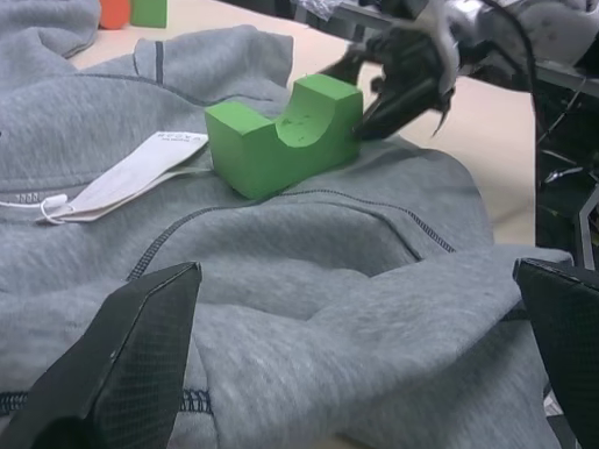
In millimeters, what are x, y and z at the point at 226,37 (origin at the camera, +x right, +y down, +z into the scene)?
(-62, -157, 392)

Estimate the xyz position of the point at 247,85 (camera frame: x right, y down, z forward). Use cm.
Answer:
(-4.3, -11.3, 38.0)

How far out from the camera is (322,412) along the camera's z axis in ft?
0.35

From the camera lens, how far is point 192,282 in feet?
0.31

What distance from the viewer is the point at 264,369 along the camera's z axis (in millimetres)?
107

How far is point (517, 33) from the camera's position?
31.1 cm

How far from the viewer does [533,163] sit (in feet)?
1.47

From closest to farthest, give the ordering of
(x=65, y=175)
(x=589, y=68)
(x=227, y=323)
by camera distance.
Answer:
(x=227, y=323)
(x=65, y=175)
(x=589, y=68)

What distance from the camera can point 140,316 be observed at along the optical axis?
0.227ft

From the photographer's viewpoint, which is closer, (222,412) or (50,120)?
(222,412)

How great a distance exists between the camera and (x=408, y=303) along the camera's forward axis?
0.15 metres

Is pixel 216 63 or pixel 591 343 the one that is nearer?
pixel 591 343

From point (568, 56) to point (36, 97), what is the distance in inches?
13.35

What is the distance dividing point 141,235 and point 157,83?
0.472 ft

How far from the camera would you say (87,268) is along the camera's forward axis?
0.19 metres

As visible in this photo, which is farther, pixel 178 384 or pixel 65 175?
pixel 65 175

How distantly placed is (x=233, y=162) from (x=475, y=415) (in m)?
0.17

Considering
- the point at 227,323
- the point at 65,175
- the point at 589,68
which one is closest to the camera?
the point at 227,323

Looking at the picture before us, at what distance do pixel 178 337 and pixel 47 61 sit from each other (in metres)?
0.35

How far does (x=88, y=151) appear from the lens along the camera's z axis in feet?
0.82

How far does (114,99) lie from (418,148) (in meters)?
0.21

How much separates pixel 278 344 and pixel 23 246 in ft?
0.42

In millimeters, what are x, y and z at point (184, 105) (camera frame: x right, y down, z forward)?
(-79, -82, 320)
